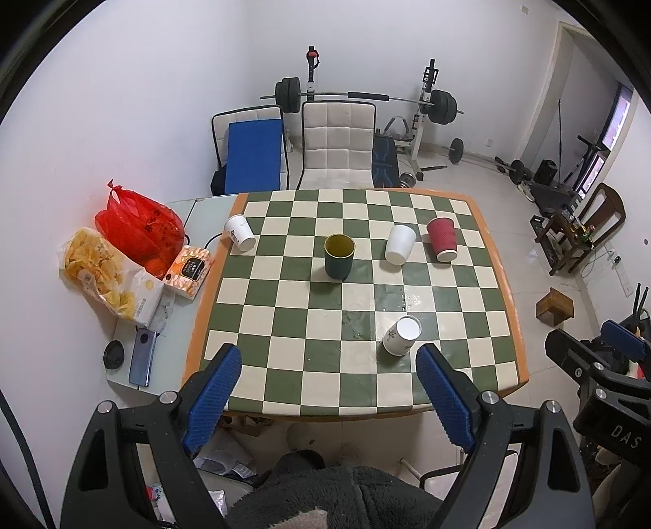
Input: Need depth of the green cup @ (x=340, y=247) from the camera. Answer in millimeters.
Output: 601 mm
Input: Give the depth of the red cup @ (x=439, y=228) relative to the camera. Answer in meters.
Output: 0.649 m
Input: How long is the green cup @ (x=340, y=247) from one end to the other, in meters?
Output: 0.114 m
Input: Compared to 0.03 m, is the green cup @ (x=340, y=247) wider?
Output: Yes
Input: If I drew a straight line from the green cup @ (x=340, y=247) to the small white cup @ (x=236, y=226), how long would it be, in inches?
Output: 11.7 in
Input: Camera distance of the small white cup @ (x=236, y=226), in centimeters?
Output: 65.4 cm
